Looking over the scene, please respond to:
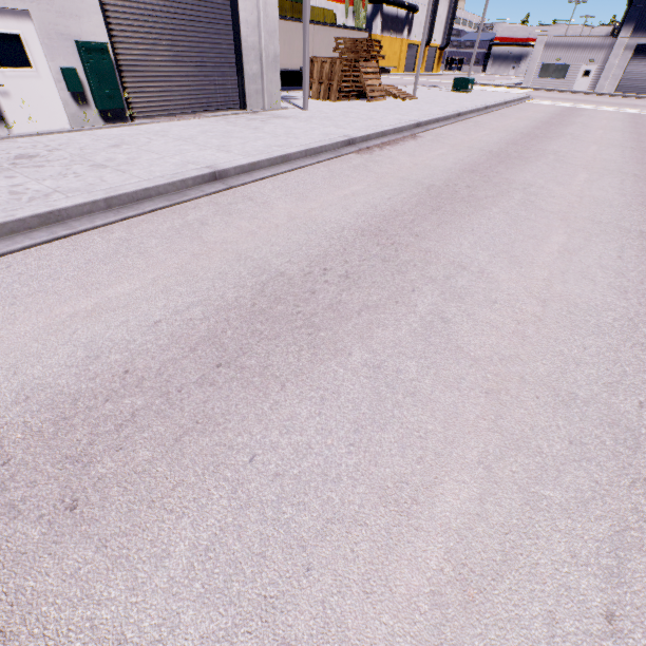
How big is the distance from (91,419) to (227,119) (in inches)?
471

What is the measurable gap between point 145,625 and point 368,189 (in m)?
7.01

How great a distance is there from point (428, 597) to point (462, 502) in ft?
1.87

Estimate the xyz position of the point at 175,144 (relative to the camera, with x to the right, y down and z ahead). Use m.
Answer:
(-3.62, -4.40, 8.26)

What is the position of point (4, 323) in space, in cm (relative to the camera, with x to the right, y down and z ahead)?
(-301, 0, 321)

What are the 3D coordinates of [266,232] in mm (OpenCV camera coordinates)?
(-848, -1358, 5060)

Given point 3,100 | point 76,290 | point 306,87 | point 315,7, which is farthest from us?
point 315,7

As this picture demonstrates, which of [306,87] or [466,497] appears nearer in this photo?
[466,497]

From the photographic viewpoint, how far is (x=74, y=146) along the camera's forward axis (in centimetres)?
765

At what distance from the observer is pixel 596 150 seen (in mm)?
11467

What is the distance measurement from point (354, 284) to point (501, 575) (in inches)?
115

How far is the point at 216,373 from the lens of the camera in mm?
2829

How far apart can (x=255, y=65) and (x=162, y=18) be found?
3.89 meters

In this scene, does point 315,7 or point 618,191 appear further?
point 315,7

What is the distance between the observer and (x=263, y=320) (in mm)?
3410

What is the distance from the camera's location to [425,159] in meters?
9.25

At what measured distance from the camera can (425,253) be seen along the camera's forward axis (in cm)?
474

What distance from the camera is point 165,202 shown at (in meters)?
5.68

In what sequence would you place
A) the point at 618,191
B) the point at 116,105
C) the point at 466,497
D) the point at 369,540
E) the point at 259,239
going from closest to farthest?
the point at 369,540, the point at 466,497, the point at 259,239, the point at 618,191, the point at 116,105

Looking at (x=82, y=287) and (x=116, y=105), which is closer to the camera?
(x=82, y=287)

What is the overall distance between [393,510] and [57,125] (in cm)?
1261

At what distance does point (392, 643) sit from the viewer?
5.17ft

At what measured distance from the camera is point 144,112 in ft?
36.8
